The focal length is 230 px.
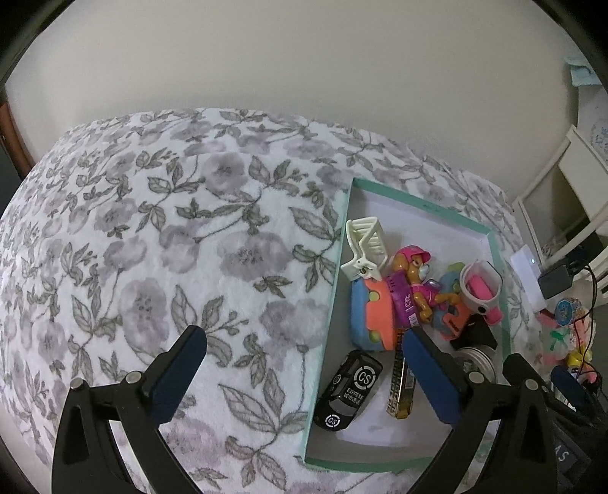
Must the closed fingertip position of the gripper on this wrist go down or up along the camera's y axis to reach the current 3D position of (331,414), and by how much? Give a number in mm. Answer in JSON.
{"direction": "down", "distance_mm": 83}

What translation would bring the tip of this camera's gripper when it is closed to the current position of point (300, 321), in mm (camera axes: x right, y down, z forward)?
(-2, 19, 75)

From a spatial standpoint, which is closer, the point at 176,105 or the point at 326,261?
the point at 326,261

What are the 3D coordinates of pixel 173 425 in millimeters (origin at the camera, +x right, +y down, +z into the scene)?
(-113, 142, 143)

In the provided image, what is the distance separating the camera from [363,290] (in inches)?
7.96

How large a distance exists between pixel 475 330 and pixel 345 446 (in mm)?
169

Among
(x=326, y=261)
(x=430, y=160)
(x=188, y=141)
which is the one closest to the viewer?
(x=326, y=261)

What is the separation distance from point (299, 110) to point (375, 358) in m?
0.420

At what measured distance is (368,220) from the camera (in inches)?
7.94

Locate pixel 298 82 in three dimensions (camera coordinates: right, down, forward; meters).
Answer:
(-0.008, -0.321, 0.330)

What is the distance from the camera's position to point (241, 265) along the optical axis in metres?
0.223

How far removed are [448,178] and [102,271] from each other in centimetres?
54.1

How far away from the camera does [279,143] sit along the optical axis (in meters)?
0.320

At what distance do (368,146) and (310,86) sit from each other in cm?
15.5

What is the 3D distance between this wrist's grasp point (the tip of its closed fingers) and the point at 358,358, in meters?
0.072

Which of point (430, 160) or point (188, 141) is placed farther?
point (430, 160)

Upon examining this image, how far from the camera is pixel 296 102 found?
0.362 meters

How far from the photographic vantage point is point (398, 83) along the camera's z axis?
294 millimetres

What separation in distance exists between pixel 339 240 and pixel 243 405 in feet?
0.620

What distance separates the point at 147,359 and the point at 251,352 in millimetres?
102

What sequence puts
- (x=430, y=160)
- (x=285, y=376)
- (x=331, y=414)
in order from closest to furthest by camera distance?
(x=331, y=414) < (x=285, y=376) < (x=430, y=160)

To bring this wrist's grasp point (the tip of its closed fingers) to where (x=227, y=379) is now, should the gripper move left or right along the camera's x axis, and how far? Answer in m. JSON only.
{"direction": "left", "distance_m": 0.063}

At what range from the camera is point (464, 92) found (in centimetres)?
26.0

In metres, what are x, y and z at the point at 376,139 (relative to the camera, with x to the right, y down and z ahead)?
(0.131, -0.217, 0.361)

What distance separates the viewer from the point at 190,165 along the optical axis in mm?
277

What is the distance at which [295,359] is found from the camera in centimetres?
18.9

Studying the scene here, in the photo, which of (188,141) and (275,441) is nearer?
(275,441)
